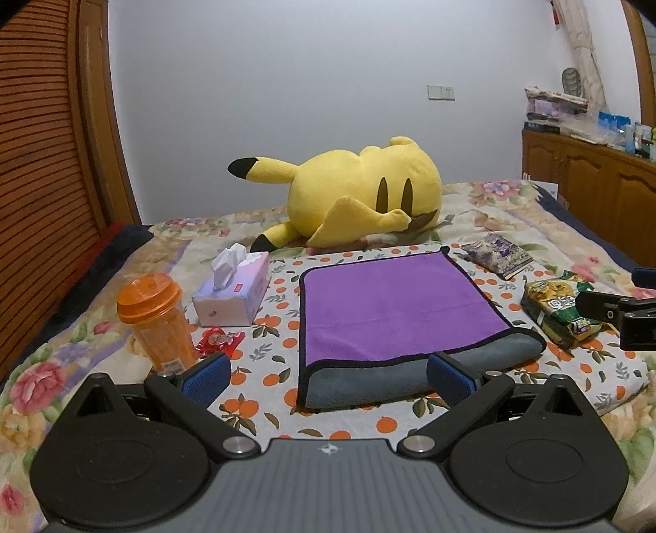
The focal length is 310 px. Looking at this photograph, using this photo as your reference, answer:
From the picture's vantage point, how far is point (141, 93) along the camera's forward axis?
1.333 metres

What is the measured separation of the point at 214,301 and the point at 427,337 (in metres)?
0.310

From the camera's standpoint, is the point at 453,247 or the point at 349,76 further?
the point at 349,76

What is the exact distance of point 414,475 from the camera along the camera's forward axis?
0.162ft

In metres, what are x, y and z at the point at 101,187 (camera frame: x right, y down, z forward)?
(-0.710, -0.299, 0.712)

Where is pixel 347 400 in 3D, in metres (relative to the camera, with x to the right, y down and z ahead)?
(0.017, 0.122, 0.305)

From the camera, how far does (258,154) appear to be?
1622mm

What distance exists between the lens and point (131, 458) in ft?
0.151

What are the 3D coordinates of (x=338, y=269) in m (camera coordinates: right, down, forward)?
(0.014, -0.028, 0.581)

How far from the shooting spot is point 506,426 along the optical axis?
6.0 cm

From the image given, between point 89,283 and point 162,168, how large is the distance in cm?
133.6

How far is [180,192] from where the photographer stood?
66.71 inches

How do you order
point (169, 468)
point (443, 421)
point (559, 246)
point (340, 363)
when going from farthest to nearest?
1. point (559, 246)
2. point (340, 363)
3. point (443, 421)
4. point (169, 468)

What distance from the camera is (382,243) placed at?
2.385 feet

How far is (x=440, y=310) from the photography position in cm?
43.4

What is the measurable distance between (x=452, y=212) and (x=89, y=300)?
100.2cm

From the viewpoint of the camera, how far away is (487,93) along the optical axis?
1.435 metres

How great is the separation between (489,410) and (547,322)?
1.251 feet

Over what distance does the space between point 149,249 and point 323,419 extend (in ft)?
2.380

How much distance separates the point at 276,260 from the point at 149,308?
39.1 cm

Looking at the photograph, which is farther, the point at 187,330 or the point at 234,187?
the point at 234,187

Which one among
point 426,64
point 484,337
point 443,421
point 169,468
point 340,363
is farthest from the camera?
point 426,64

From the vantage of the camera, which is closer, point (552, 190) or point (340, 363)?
point (340, 363)
